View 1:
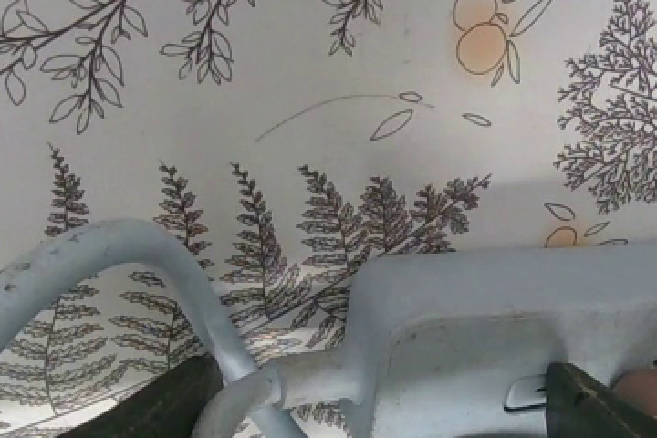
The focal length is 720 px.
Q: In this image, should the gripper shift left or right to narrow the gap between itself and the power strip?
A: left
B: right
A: B
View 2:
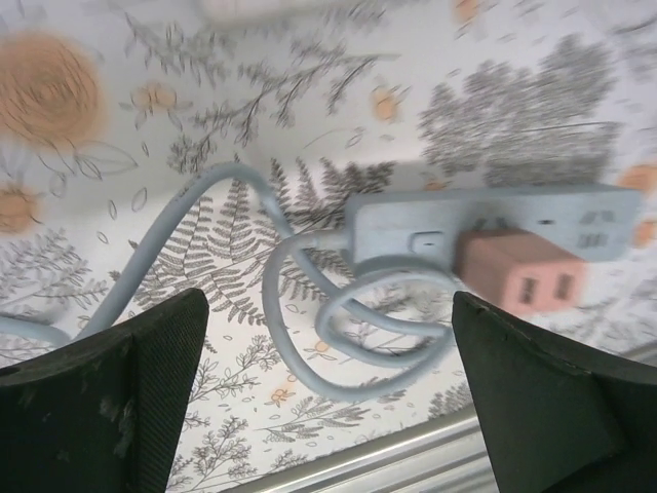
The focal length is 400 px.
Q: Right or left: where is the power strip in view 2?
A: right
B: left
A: A
